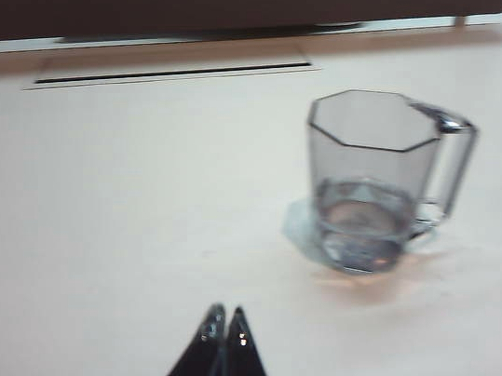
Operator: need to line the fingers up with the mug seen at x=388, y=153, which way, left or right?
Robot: Right.
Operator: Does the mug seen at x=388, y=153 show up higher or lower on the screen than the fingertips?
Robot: Higher.
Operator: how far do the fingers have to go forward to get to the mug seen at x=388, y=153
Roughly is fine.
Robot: 13 cm.
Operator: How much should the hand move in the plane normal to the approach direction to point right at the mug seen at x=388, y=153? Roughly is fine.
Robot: 7 cm to the right, then 3 cm down.
